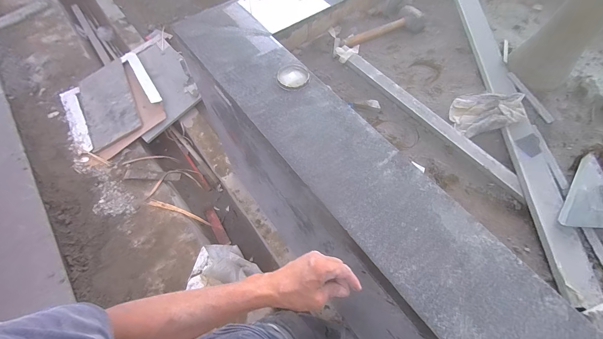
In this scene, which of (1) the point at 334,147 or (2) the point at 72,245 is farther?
(2) the point at 72,245

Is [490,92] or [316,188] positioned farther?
[490,92]

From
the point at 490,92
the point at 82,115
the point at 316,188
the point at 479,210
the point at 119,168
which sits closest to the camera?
the point at 316,188

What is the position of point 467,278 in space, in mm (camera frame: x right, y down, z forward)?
(306, 201, 509)

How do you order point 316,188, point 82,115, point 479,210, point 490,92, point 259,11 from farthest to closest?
point 82,115 → point 259,11 → point 490,92 → point 479,210 → point 316,188

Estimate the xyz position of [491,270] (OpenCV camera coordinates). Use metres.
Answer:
(0.355, 0.189, 0.518)

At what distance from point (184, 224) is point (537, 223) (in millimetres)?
1661

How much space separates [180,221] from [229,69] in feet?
3.997

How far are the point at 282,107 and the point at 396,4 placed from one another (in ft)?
2.566

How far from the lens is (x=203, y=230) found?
185.5 cm

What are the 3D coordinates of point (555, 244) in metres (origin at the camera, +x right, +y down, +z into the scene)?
(0.578, 0.171, 0.629)

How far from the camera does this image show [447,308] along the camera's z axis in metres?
0.485

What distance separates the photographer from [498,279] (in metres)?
0.511

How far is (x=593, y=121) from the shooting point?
0.799 metres

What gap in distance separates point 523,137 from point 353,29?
0.656 metres

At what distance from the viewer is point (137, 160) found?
1943 millimetres

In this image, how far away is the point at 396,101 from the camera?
2.816ft

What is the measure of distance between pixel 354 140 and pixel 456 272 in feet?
1.114

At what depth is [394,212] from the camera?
1.876 feet

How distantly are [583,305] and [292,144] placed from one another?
70.6cm

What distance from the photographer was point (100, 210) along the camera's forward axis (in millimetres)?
1747

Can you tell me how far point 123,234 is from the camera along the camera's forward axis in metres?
1.679
